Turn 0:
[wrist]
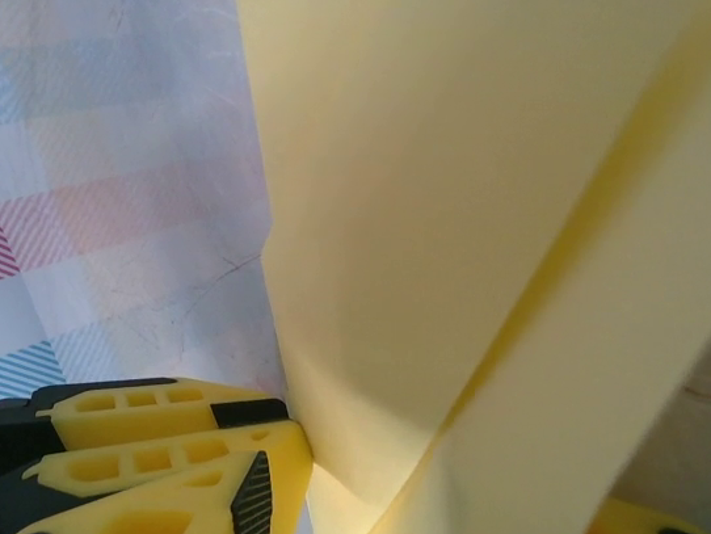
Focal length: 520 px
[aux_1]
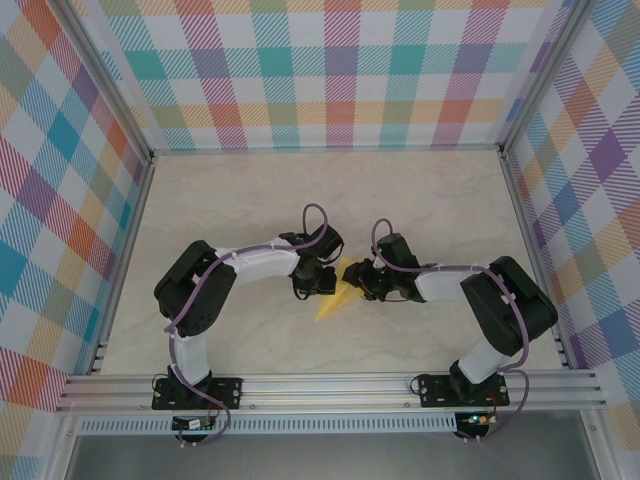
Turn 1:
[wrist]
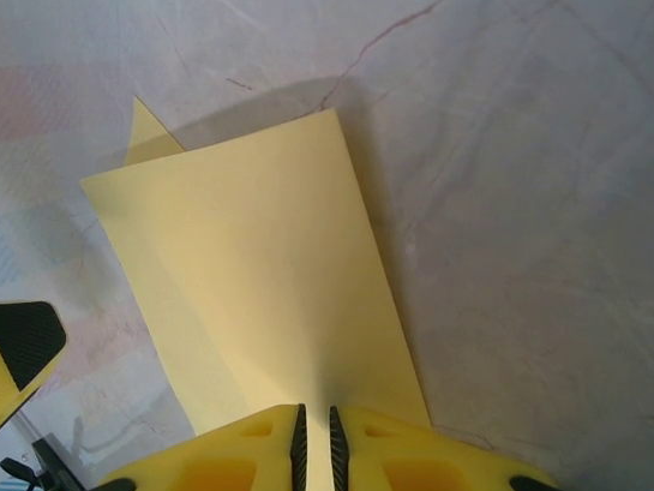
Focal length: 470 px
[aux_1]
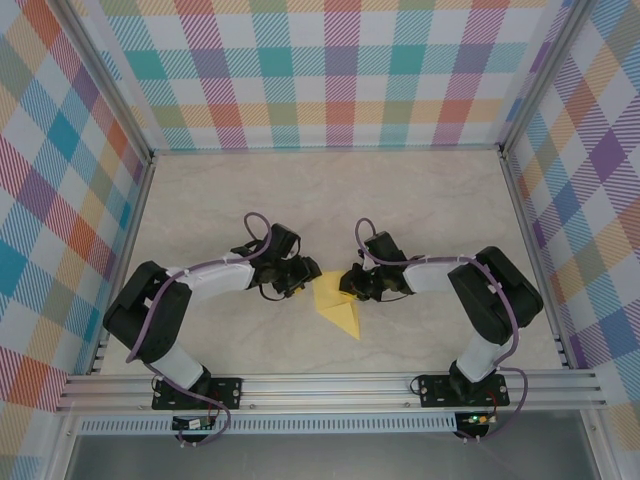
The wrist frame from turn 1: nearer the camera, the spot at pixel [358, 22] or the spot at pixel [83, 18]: the spot at pixel [358, 22]
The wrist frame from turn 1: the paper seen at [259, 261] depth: 9.1 centimeters
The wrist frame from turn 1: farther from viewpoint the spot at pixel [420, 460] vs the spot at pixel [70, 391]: the spot at pixel [70, 391]
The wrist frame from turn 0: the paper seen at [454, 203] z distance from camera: 7.8 centimeters
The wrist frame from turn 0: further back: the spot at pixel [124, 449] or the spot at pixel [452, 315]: the spot at pixel [124, 449]
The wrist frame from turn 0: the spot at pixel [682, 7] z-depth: 5.1 centimeters
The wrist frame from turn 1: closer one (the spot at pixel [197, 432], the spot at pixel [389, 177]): the spot at pixel [389, 177]
